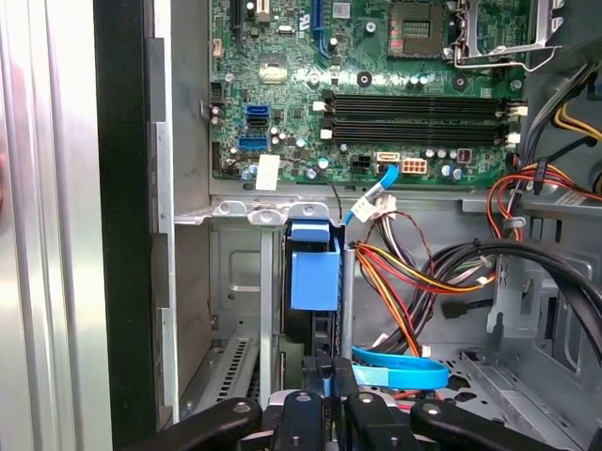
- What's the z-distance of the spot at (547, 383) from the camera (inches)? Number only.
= 10
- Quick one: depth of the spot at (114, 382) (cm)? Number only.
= 15
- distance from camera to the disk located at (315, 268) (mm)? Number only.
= 164
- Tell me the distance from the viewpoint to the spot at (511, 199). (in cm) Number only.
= 29
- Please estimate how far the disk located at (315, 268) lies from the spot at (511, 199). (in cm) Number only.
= 20
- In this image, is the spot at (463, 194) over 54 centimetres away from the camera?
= no
